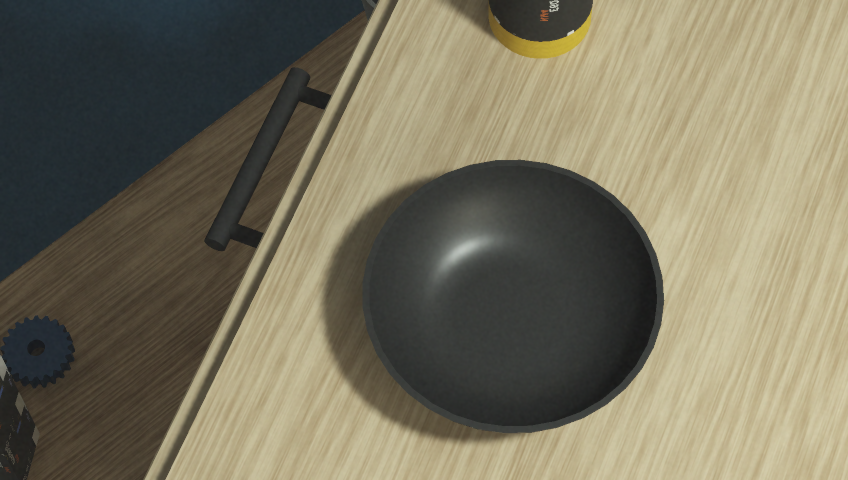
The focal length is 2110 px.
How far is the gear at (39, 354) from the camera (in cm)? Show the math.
Actual size ≈ 4.5 cm
Opposite edges: (24, 322), (54, 383)
Size in pixels = √((54 - 24)² + (383 - 322)²) = 68 px
Distance from the camera = focal length × actual size / size in pixels = 2110 × 4.5 / 68 = 139.6 cm
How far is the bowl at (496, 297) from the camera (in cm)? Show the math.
Actual size ≈ 12.8 cm
Opposite edges: (362, 297), (663, 297)
Size in pixels = 663 - 362 = 301 px
Distance from the camera = focal length × actual size / size in pixels = 2110 × 12.8 / 301 = 89.7 cm
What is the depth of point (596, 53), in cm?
98.6
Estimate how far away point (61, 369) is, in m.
1.30
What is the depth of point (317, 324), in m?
0.93
